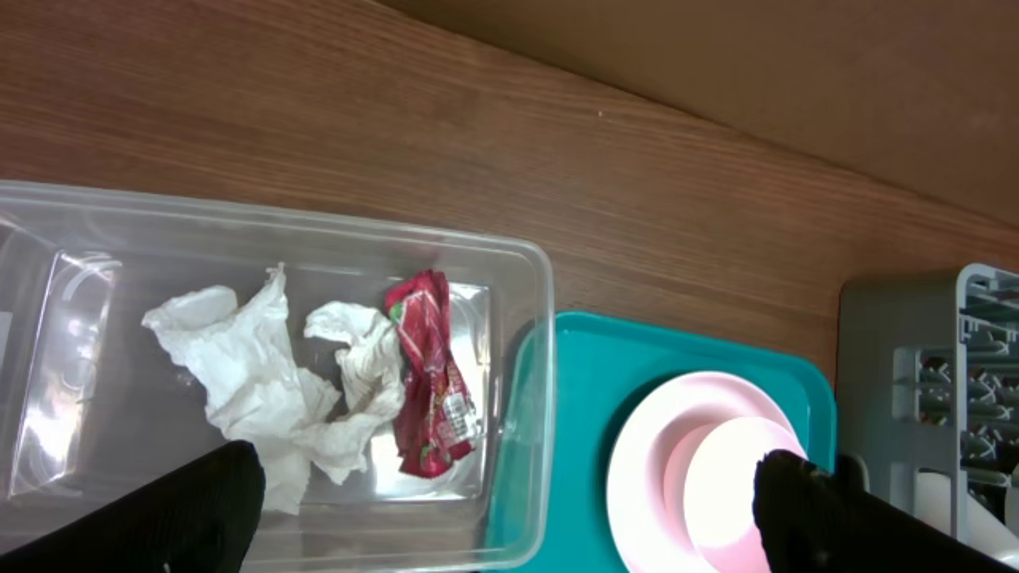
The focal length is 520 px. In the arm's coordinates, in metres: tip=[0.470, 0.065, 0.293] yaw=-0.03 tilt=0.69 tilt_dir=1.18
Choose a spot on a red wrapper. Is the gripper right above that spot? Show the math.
Red wrapper: at (427, 374)
Spot straight below the gripper: (399, 404)
Error right in the picture ≈ 0.017 m
Error up in the picture ≈ 0.020 m
Picture right, in the arm's axes = (cos(yaw), sin(yaw)) = (cos(-0.03), sin(-0.03)) = (1.000, -0.030)
Picture up, in the arm's axes = (-sin(yaw), cos(yaw)) = (0.030, 1.000)
Move = error right × picture right + error up × picture up = 0.017 × (1.000, -0.030) + 0.020 × (0.030, 1.000) = (0.018, 0.019) m
New position = tip + move = (0.470, 0.065) + (0.018, 0.019) = (0.488, 0.084) m
Distance to move = √(0.018² + 0.019²) = 0.026 m
Lined up (within 0.02 m)? 0.026 ≥ 0.02, so no
